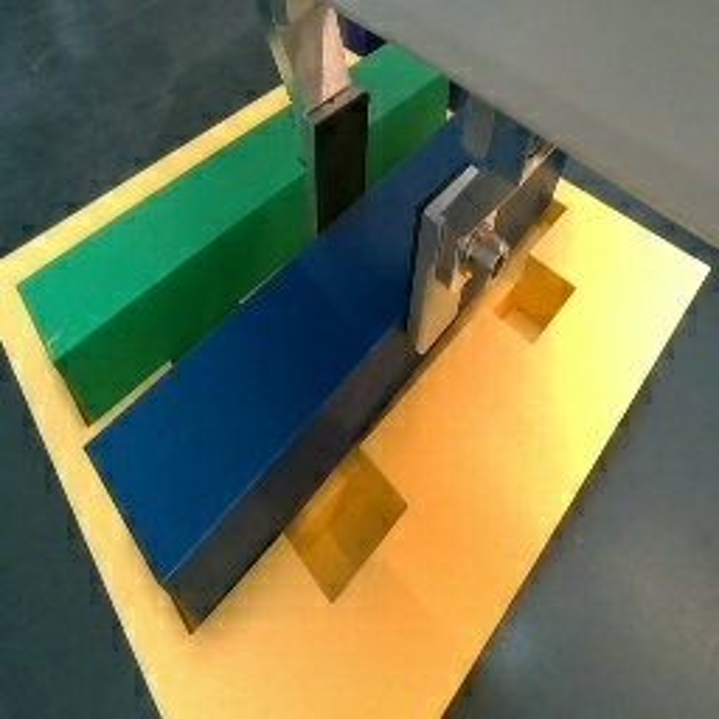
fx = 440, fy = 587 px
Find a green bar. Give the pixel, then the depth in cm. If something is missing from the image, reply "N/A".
column 200, row 240, 16.2 centimeters
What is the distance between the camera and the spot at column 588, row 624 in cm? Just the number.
16.9
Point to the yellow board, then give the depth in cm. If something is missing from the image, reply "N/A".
column 535, row 481, 14.1 centimeters
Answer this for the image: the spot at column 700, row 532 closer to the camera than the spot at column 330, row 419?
no
